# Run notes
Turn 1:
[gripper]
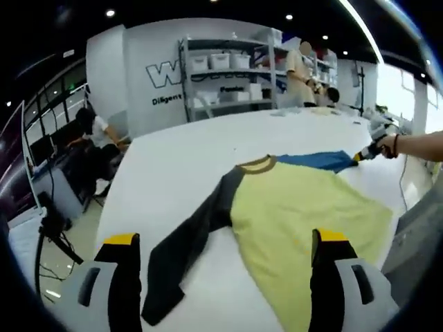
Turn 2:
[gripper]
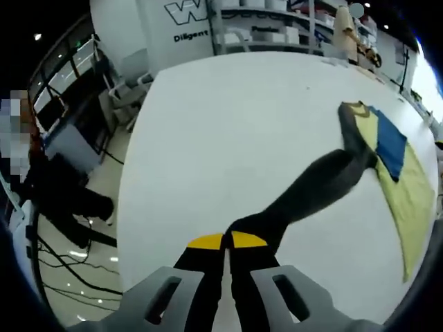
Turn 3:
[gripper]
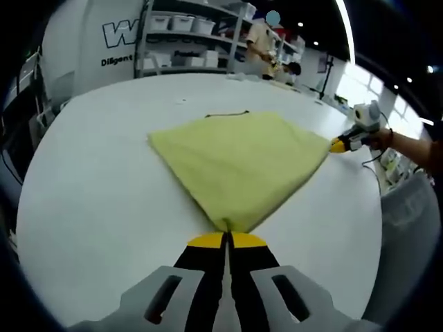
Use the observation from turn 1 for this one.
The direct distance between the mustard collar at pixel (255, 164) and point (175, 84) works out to 2.44 meters.
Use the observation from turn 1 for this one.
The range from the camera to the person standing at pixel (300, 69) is 1.28 meters.
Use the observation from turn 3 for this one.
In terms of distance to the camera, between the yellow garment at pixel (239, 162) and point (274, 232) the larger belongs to the yellow garment at pixel (239, 162).
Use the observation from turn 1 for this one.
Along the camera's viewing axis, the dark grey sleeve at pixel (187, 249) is 0.21 meters out.
